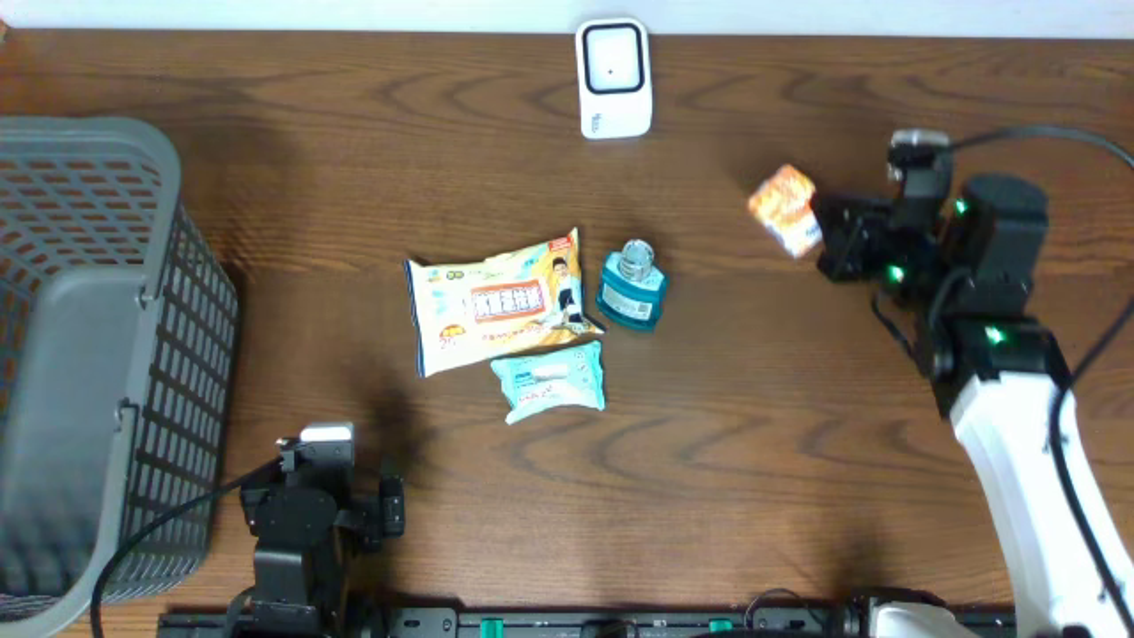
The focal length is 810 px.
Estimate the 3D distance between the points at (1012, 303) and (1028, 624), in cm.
23.1
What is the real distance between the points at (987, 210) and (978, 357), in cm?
10.5
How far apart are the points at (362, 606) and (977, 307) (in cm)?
54.9
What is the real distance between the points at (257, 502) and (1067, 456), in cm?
62.6
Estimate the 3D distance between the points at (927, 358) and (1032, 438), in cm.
9.5
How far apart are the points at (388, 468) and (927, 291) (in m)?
0.491
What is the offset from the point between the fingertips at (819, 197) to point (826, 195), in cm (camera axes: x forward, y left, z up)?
-1.7, -0.1, -0.1
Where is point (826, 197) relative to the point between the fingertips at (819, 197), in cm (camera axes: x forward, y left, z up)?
-1.7, -0.1, -0.3
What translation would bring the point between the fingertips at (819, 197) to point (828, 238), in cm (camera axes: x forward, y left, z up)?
-2.8, 0.1, -4.1
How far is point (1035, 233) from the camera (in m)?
0.547
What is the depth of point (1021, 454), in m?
0.491
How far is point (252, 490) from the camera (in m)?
0.710
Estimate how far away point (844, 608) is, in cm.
71.4
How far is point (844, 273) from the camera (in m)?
0.689
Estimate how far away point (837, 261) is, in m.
0.679
